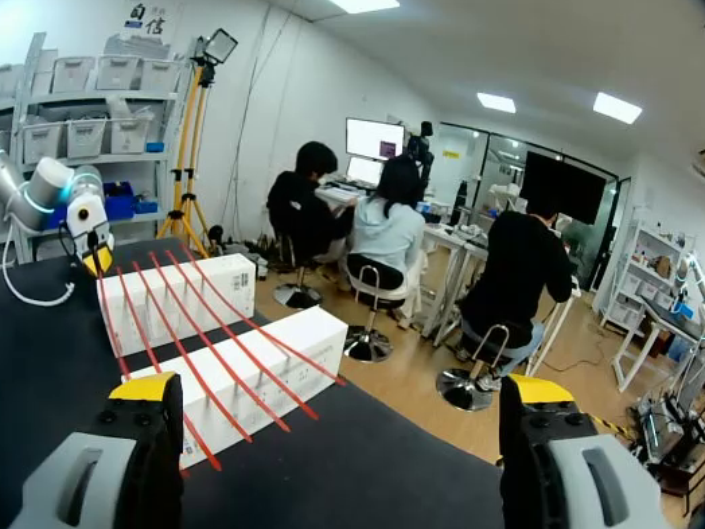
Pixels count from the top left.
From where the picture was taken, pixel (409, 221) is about 1.35 m away.
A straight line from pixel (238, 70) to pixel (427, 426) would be 3.12 m long.
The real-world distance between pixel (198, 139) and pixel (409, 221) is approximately 2.00 m.
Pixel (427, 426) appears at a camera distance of 1.25 m.
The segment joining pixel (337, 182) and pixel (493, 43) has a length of 2.23 m.
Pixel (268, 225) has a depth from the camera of 3.13 m.
